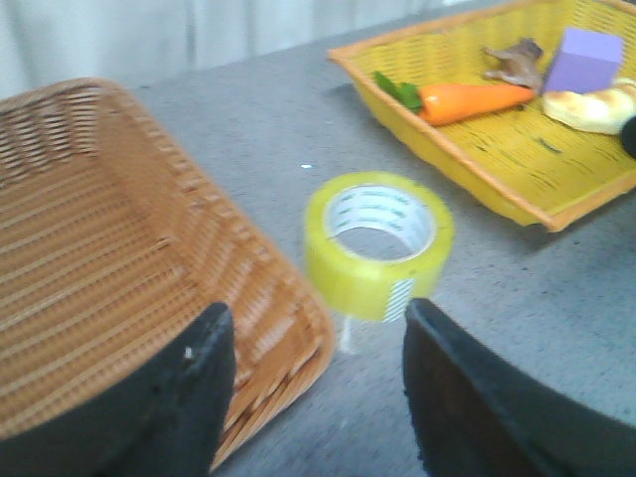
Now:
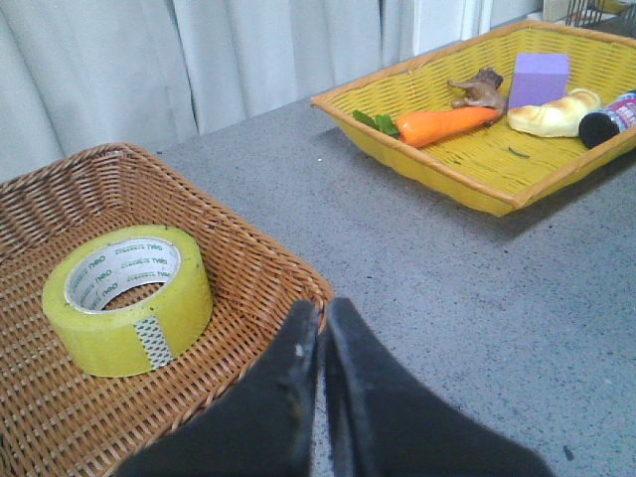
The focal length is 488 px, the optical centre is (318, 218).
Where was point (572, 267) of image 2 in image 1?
[595, 298]
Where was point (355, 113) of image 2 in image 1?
[376, 75]
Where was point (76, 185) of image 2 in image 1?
[42, 124]
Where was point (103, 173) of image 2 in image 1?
[76, 113]
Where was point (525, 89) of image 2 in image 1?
[568, 72]
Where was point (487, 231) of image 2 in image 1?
[506, 239]
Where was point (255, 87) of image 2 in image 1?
[263, 22]
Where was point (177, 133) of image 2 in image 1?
[168, 67]
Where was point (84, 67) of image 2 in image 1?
out of view
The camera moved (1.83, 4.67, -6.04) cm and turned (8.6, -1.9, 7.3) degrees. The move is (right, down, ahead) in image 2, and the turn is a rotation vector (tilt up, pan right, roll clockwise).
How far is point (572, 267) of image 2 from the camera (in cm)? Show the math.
Match in image 1: (595, 298)
Lens distortion: small
Corrected for the turn = (595, 298) rotated by (-8.6, 1.9, -7.3) degrees = (639, 338)
Parallax in y = 338 - 267 = 71 px
Pixels from centre = 338 - 218 = 120 px
Depth = (focal length × move down - pixels from centre × move ahead) / parallax = (488 × 4.67 - 120 × (-6.04)) / 71 = (2278.96 - (-724.8)) / 71 = 3003.76 / 71 = 42.3 cm
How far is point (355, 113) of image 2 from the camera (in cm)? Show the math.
Match in image 1: (376, 75)
Lens distortion: small
Corrected for the turn = (376, 75) rotated by (-8.6, 1.9, -7.3) degrees = (377, 144)
Parallax in y = 144 - 113 = 31 px
Pixels from centre = 144 - 218 = -74 px
Depth = (focal length × move down - pixels from centre × move ahead) / parallax = (488 × 4.67 - (-74) × (-6.04)) / 31 = (2278.96 - 446.96) / 31 = 1832 / 31 = 59.1 cm
